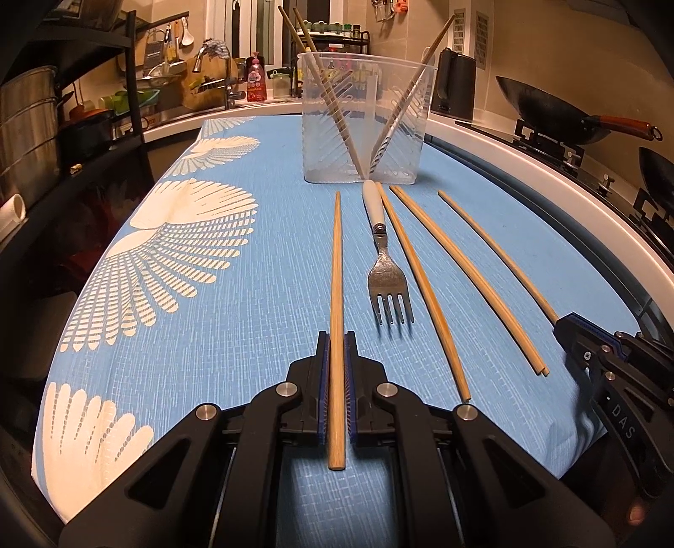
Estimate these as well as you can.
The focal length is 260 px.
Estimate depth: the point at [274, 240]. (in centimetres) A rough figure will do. Roughly 20 centimetres.
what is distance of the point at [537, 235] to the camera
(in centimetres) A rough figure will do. It's roughly 23 centimetres from the lens.
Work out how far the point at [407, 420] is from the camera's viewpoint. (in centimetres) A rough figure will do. Close to 6 centimetres.
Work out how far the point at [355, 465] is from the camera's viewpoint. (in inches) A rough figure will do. It's 3 inches away.
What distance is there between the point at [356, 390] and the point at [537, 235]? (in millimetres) It's about 279 millimetres.
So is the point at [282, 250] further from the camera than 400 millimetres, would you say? no
